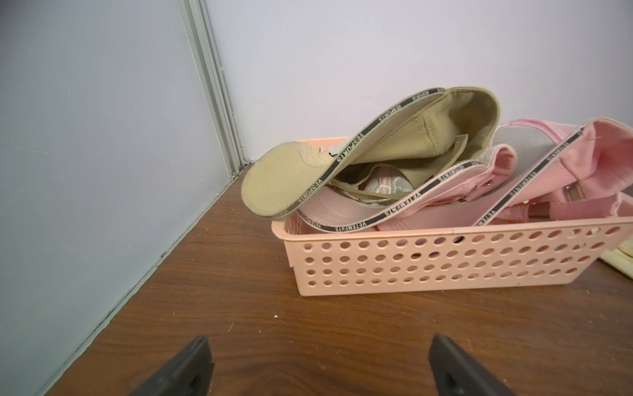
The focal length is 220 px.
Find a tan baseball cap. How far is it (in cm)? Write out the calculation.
Position in the image: (418, 128)
Opposite edges: (241, 189), (498, 107)
Apparent size = sqrt((498 - 241)^2 + (189 - 107)^2) = 270 px
Physical size ≈ 22.6 cm
Distance from the camera = focal length * physical size / apparent size = 220 * 22.6 / 270 = 18.4 cm
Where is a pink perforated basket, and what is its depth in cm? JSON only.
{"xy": [535, 253], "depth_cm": 19.5}
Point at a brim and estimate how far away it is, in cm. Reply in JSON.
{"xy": [330, 212], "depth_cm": 19.2}
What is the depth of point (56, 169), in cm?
21.8
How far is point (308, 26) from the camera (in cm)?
36.9
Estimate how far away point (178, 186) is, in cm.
37.0
